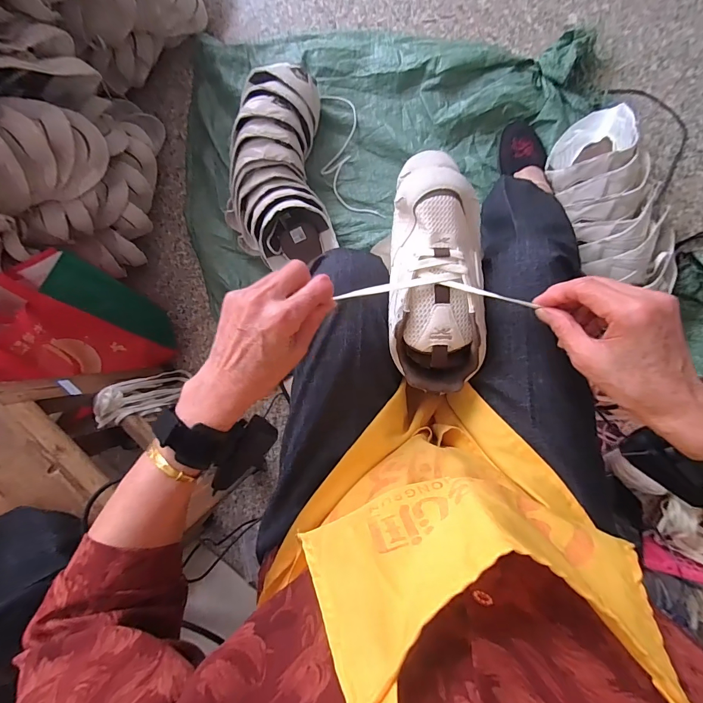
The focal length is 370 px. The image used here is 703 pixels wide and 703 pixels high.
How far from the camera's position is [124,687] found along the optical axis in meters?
0.22

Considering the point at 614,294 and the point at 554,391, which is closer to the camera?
the point at 614,294

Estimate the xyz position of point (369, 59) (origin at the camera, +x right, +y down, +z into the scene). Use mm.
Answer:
(36, -592, 741)

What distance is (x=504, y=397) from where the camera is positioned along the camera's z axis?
38.7 centimetres

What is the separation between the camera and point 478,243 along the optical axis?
39.6cm

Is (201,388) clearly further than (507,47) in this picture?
No

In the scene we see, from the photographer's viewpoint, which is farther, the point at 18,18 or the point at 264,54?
the point at 264,54

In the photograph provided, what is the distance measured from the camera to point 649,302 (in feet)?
0.90

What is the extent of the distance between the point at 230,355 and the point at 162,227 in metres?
0.73

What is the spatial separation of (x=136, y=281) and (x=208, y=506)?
57.6cm

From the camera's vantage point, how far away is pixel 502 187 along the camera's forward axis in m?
0.56

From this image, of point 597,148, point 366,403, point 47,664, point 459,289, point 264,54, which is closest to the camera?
point 47,664

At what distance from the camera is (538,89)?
700 mm

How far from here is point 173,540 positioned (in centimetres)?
30.4

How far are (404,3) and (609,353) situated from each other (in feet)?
2.78

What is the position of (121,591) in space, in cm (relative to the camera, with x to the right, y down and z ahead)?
(-16.9, 17.6, 27.1)

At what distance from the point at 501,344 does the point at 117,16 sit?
0.87 metres

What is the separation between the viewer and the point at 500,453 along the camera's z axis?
373mm

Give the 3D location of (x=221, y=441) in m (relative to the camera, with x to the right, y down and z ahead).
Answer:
(-0.108, 0.075, 0.305)

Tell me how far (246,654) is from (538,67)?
38.23 inches

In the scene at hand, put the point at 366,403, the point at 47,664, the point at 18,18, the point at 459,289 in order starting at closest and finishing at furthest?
the point at 47,664, the point at 459,289, the point at 366,403, the point at 18,18

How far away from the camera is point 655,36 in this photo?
68.9 cm

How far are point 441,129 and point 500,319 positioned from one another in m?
0.56
